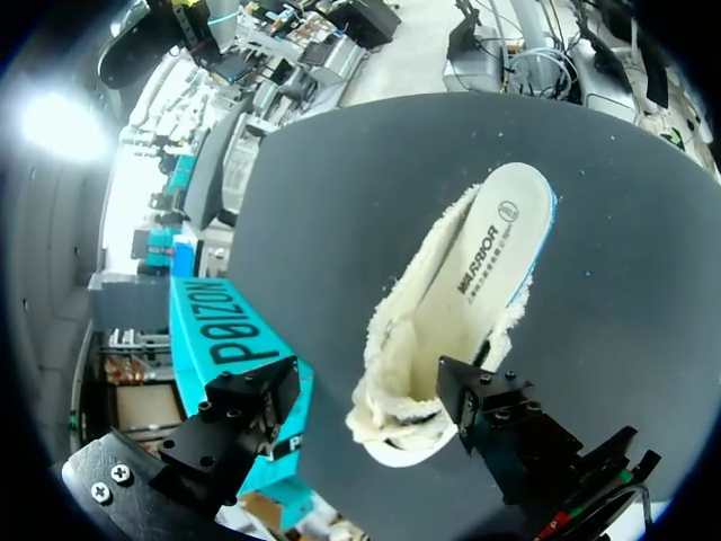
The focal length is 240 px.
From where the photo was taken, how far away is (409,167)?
237mm

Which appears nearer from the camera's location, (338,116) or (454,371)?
(454,371)

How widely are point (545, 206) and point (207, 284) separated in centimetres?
58.7

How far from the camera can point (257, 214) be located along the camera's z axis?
44.9cm

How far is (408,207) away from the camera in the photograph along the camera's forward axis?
23.6 cm

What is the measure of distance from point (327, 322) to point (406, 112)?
0.946ft

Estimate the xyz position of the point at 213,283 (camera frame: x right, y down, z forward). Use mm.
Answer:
(-368, 10, 467)

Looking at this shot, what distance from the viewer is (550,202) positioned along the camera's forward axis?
92 mm

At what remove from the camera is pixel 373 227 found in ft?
0.859

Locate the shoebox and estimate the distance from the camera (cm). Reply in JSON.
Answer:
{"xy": [227, 338], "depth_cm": 29.7}

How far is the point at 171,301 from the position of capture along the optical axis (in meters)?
0.412

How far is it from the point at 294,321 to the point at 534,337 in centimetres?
31.0

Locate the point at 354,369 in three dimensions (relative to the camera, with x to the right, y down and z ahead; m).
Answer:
(-0.020, 0.106, 0.267)

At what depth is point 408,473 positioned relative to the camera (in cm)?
21.2

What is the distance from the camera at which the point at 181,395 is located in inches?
15.49

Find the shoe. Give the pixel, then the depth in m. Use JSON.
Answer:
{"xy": [390, 422], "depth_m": 0.143}

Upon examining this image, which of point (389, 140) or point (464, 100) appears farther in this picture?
point (389, 140)

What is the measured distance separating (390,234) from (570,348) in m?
0.207

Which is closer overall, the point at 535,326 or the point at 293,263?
the point at 535,326
